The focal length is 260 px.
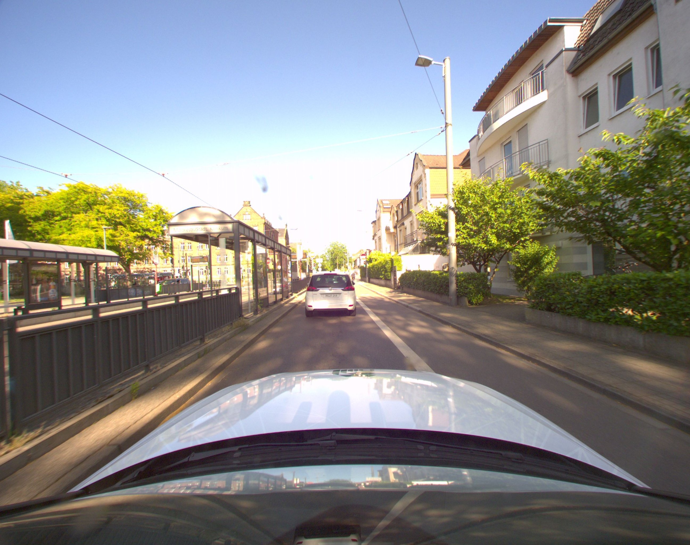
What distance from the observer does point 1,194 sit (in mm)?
30360

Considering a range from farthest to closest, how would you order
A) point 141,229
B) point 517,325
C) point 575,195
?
point 141,229 → point 517,325 → point 575,195

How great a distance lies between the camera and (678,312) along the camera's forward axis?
146 inches

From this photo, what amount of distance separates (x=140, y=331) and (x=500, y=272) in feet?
50.7

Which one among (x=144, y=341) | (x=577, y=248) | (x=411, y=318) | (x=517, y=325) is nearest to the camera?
(x=144, y=341)

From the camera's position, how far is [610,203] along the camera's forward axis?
522 centimetres

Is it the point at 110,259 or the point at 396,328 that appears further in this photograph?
the point at 110,259

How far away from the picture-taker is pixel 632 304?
13.7 ft

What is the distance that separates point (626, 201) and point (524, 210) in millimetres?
3832

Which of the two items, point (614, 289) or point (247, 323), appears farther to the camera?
point (247, 323)

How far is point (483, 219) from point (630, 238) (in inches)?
209

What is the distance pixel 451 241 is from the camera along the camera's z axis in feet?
33.0

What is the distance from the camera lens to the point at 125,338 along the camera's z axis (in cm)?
307

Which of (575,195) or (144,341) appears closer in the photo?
(144,341)

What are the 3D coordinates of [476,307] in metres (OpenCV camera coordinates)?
(4.52, 1.27, 9.21)

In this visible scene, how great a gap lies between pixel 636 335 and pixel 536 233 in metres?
8.19

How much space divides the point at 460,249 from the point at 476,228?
113 cm

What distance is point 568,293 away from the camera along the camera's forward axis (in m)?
5.39

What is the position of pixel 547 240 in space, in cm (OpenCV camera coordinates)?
(840, -126, 1099)

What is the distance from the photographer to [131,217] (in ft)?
110

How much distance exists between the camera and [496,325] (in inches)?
255

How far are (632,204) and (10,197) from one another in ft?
174

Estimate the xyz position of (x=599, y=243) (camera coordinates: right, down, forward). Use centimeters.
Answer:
(595, -63, 614)
